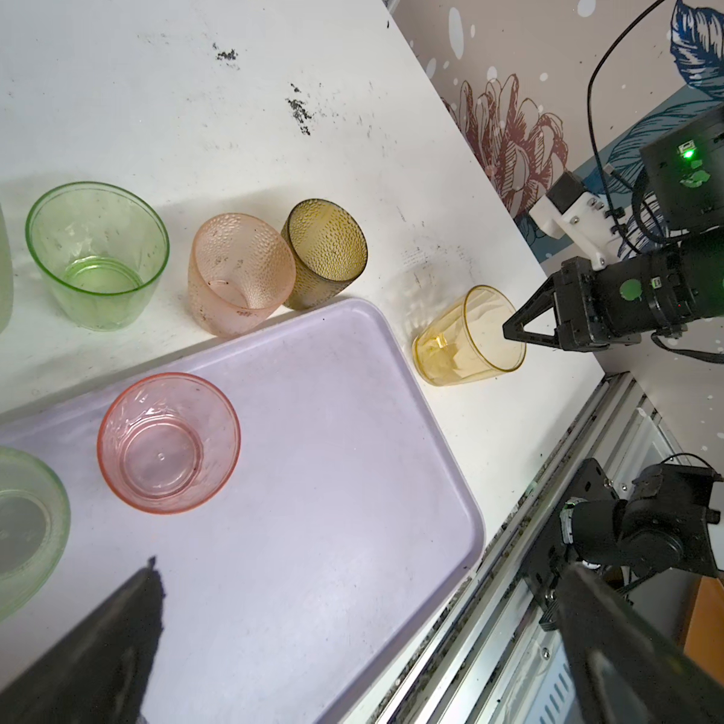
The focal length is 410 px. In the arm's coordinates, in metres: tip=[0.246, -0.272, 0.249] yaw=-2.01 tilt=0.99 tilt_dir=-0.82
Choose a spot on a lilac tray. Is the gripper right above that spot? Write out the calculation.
Lilac tray: pixel (311, 566)
Where the gripper would land: (186, 565)
Gap right in the image ≈ 0.093 m
Gap up in the image ≈ -0.003 m
Image right, in the arm's axes = (cos(yaw), sin(yaw)) = (cos(-2.01), sin(-2.01)) = (-0.425, -0.905)
Image up, in the arm's axes = (-sin(yaw), cos(yaw)) = (0.905, -0.425)
Move = gap right × image right + gap up × image up = 0.093 × (-0.425, -0.905) + (-0.003) × (0.905, -0.425) = (-0.042, -0.083) m
Goal = tip + move = (0.246, -0.272) + (-0.042, -0.083) = (0.204, -0.355) m
Length of the move = √((-0.042)² + (-0.083)²) = 0.093 m
Lined up (within 0.02 m)? 0.093 ≥ 0.02, so no
